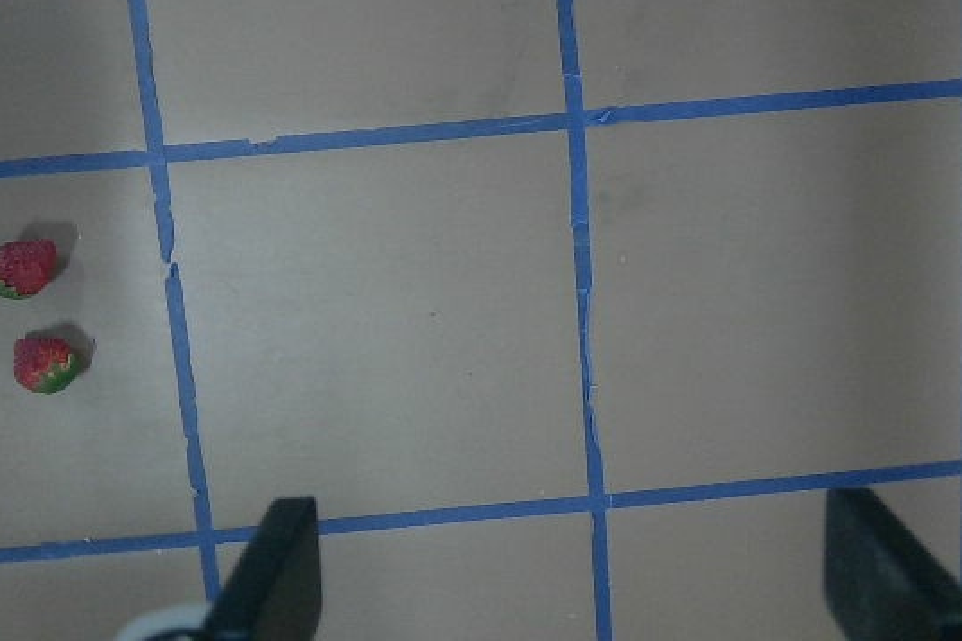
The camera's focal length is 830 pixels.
the red strawberry at (20, 273) side relative to gripper (left/right): Left.
